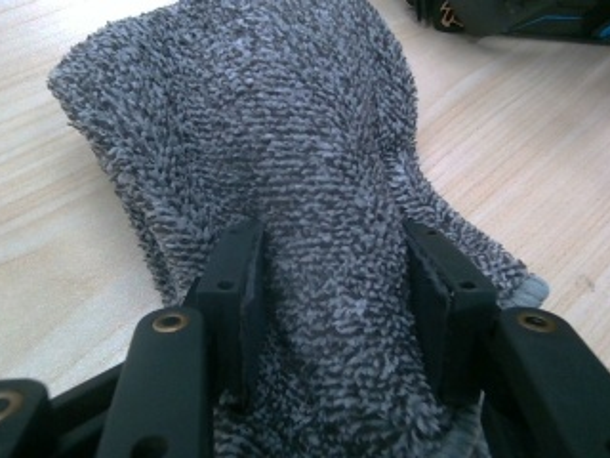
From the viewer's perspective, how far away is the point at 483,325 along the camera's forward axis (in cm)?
7.4

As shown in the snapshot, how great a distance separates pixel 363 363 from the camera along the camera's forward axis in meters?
0.08

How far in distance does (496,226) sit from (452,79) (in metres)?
0.07

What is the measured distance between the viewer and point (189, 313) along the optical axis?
0.07 m

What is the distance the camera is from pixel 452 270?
0.261ft

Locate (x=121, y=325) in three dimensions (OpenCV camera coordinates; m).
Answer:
(-0.049, 0.026, 0.109)

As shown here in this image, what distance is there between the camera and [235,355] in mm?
71

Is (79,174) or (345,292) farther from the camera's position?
(79,174)

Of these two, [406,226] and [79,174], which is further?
[79,174]

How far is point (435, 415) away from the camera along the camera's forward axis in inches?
3.04

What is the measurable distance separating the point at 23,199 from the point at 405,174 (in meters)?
0.11

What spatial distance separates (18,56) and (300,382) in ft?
0.50

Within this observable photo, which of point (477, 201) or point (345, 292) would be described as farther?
point (477, 201)

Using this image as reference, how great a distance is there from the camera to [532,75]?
6.96 inches

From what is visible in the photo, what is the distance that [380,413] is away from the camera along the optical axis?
3.01 inches

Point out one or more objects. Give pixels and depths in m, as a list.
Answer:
- grey towel (286, 144): 0.092 m

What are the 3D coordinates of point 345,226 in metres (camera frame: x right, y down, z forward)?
(0.009, -0.001, 0.088)

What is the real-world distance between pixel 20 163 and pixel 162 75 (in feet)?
0.21
